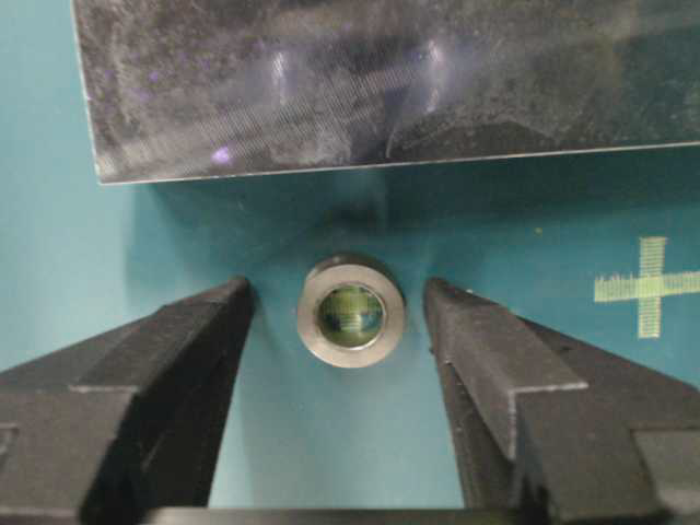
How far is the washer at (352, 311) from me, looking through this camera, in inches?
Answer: approximately 6.8in
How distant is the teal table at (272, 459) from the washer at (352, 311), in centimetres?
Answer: approximately 4.5cm
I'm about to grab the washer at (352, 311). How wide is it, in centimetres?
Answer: approximately 2.4cm
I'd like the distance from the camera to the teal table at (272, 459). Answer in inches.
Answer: approximately 7.2in
